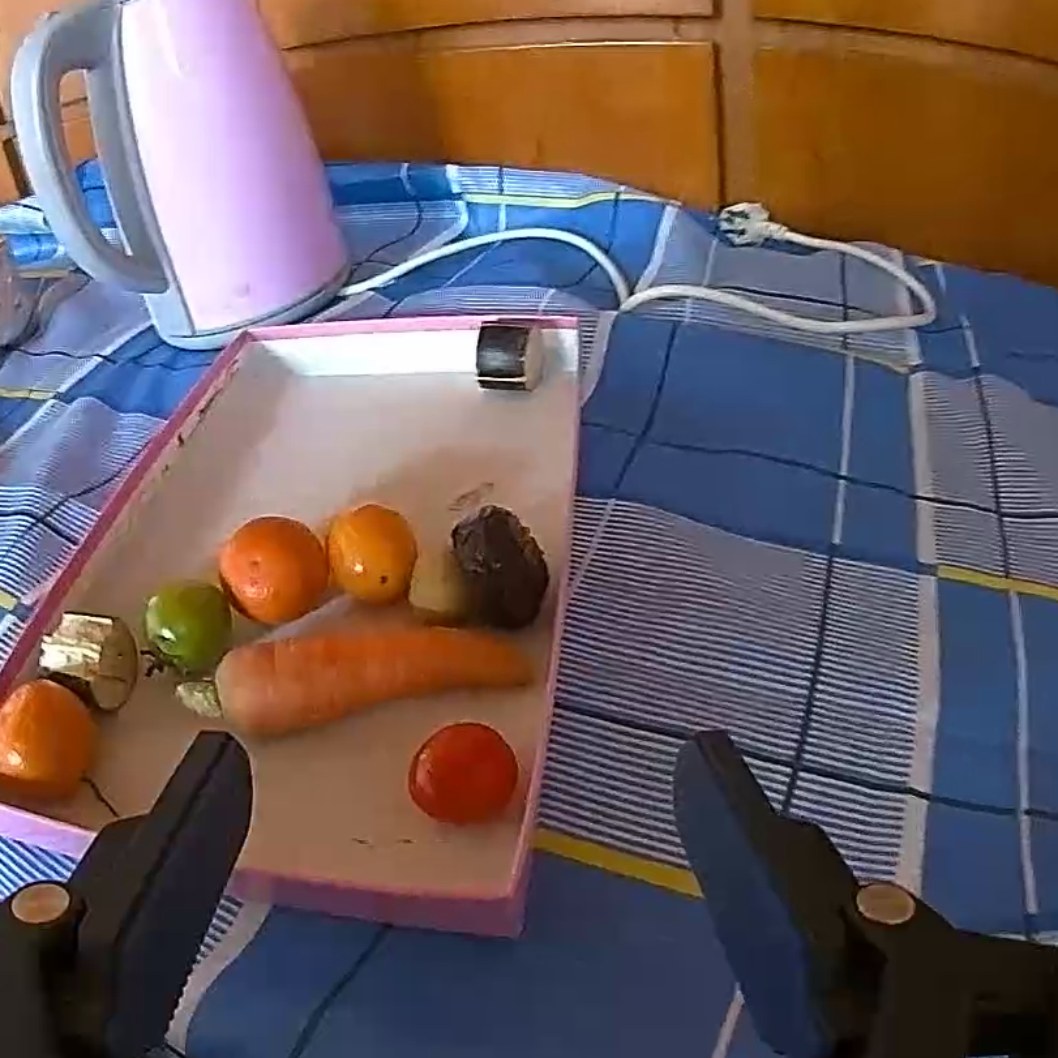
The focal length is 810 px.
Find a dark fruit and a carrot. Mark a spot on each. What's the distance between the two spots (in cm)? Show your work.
Dark fruit: at (502, 585), depth ≈ 25.7 cm
Carrot: at (373, 676), depth ≈ 24.7 cm
Gap in the image plane ≈ 4.9 cm
Depth gap = 25.7 − 24.7 = 1.0 cm
Distance = √(gap in the image plane² + depth gap²) = √(4.9² + 1.0²) = 5.0 cm
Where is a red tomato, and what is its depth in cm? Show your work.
Location: (465, 771)
Edge pixels: (464, 722), (464, 825)
Size in pixels = 825 − 722 = 103 px
Physical size ≈ 2.9 cm
Distance = focal length × physical size / size in pixels = 810 × 2.9 / 103 = 22.8 cm
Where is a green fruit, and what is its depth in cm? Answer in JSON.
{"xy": [188, 619], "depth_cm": 26.4}
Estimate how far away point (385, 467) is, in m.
0.364
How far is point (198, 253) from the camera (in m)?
0.451
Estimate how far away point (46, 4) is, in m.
0.602
